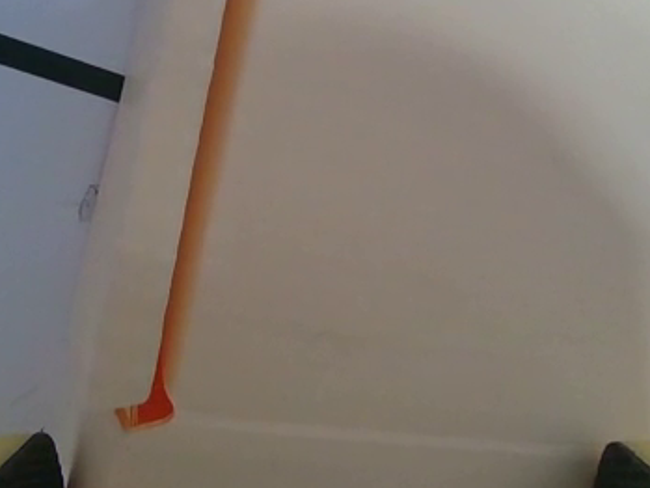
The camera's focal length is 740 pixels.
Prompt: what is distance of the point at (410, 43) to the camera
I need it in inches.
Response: 4

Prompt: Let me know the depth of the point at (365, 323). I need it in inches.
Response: 4

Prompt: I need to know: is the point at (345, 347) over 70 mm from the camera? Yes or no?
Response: Yes.

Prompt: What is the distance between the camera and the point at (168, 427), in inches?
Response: 4

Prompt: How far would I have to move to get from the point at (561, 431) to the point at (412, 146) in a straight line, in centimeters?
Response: 5

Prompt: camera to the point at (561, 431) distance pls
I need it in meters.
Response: 0.11

